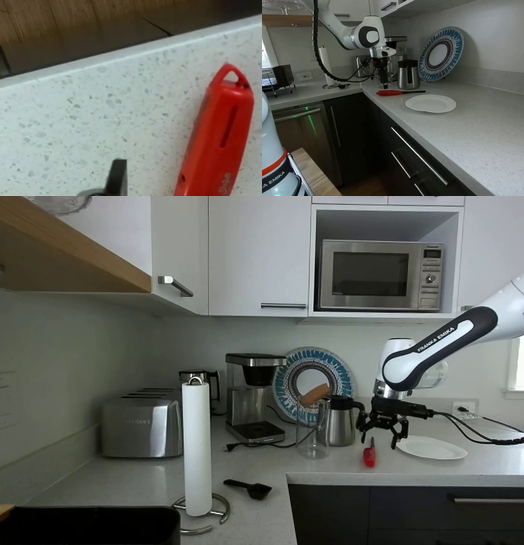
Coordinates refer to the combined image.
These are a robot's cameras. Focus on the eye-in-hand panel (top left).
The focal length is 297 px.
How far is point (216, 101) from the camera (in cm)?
18.5
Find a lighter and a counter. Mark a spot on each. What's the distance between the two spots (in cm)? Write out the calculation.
Lighter: at (218, 145), depth ≈ 19.6 cm
Counter: at (50, 125), depth ≈ 20.4 cm
Offset across the image ≈ 11.4 cm
Depth offset = 20.4 - 19.6 = 0.8 cm
Total distance = sqrt(offset across the image^2 + depth offset^2) = sqrt(11.4^2 + 0.8^2) = 11.4 cm
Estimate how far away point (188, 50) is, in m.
0.194
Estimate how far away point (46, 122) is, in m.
0.203
